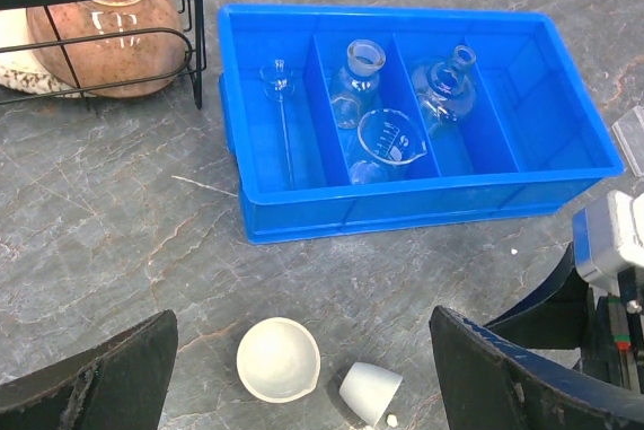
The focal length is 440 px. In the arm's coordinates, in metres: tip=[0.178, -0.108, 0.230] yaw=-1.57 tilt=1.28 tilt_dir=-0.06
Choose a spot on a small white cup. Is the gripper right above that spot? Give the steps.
Small white cup: pixel (368, 387)
Going straight down, the gripper lands at: (259, 390)
Gap right in the picture: about 0.080 m
Gap up in the picture: about 0.002 m
Picture right, in the arm's axes = (cos(yaw), sin(yaw)) = (cos(-1.57), sin(-1.57)) = (0.001, -1.000)
Picture up, in the arm's axes = (-sin(yaw), cos(yaw)) = (1.000, 0.001)
Move = gap right * picture right + gap up * picture up = 0.080 * (0.001, -1.000) + 0.002 * (1.000, 0.001) = (0.002, -0.080) m
Goal = tip + move = (0.178, -0.108) + (0.002, -0.080) = (0.180, -0.188) m
Length of the move = sqrt(0.002^2 + (-0.080)^2) = 0.080 m
Lined up (within 0.02 m)? 0.080 >= 0.02, so no
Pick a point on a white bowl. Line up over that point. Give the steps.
White bowl: pixel (278, 353)
Going straight down, the gripper lands at: (259, 390)
Gap right in the picture: about 0.014 m
Gap up in the picture: about 0.030 m
Picture right, in the arm's axes = (cos(yaw), sin(yaw)) = (cos(-1.57), sin(-1.57)) = (0.001, -1.000)
Picture up, in the arm's axes = (-sin(yaw), cos(yaw)) = (1.000, 0.001)
Move = gap right * picture right + gap up * picture up = 0.014 * (0.001, -1.000) + 0.030 * (1.000, 0.001) = (0.030, -0.014) m
Goal = tip + move = (0.178, -0.108) + (0.030, -0.014) = (0.208, -0.122) m
Length of the move = sqrt(0.030^2 + (-0.014)^2) = 0.033 m
Lined up before the move (within 0.02 m)? 0.033 >= 0.02, so no
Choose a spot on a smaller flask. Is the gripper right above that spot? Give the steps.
Smaller flask: pixel (353, 88)
Going straight down, the gripper lands at: (259, 390)
Gap right in the picture: about 0.074 m
Gap up in the picture: about 0.269 m
Picture right, in the arm's axes = (cos(yaw), sin(yaw)) = (cos(-1.57), sin(-1.57)) = (0.001, -1.000)
Picture up, in the arm's axes = (-sin(yaw), cos(yaw)) = (1.000, 0.001)
Move = gap right * picture right + gap up * picture up = 0.074 * (0.001, -1.000) + 0.269 * (1.000, 0.001) = (0.269, -0.074) m
Goal = tip + move = (0.178, -0.108) + (0.269, -0.074) = (0.447, -0.182) m
Length of the move = sqrt(0.269^2 + (-0.074)^2) = 0.279 m
Lined up (within 0.02 m)? 0.279 >= 0.02, so no
